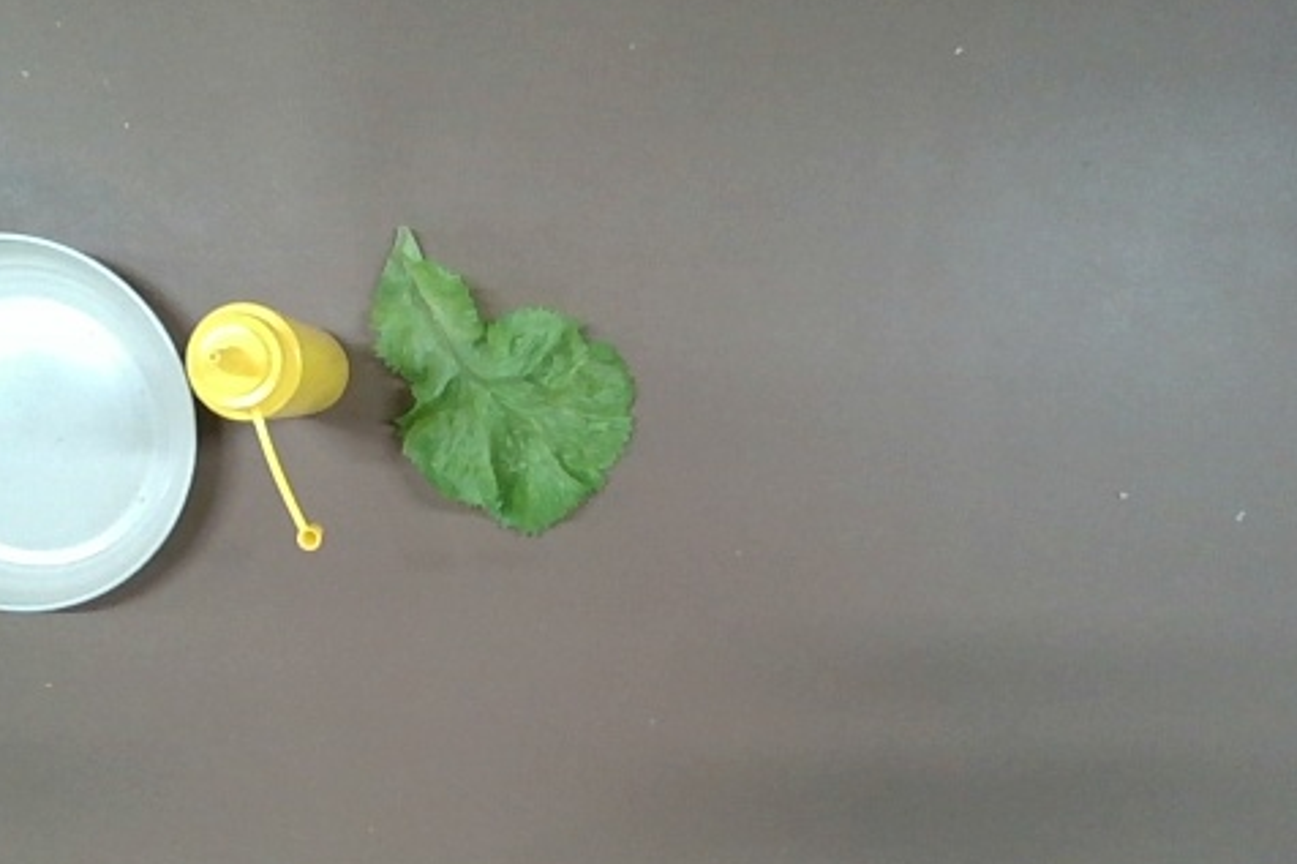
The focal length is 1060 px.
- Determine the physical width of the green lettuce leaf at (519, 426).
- 14.2 centimetres
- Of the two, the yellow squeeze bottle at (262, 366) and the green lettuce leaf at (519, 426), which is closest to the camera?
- the yellow squeeze bottle
